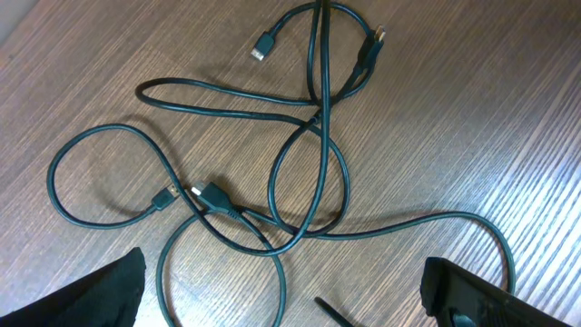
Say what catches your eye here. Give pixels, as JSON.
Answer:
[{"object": "cables", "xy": [318, 118]}]

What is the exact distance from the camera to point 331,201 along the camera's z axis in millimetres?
286

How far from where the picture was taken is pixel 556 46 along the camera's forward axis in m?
0.292

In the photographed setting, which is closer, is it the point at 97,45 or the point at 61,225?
the point at 61,225

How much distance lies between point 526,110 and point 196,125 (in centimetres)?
32.9

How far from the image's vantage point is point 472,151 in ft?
0.931

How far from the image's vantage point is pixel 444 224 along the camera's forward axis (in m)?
0.276

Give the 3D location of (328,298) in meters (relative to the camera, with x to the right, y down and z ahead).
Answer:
(0.038, 0.127, 0.274)

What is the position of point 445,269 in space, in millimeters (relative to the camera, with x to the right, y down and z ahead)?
(46, 31, 86)

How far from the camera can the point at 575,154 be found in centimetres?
27.8

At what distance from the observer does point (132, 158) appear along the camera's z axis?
0.303 meters

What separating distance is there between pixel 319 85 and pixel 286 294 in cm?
20.6

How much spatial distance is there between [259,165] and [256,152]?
0.014 m

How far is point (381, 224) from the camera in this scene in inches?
11.02

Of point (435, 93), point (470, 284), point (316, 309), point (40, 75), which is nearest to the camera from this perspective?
point (470, 284)

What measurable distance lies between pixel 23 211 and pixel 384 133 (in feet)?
1.241

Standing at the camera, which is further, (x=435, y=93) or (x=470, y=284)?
(x=435, y=93)

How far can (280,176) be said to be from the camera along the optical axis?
0.292 m
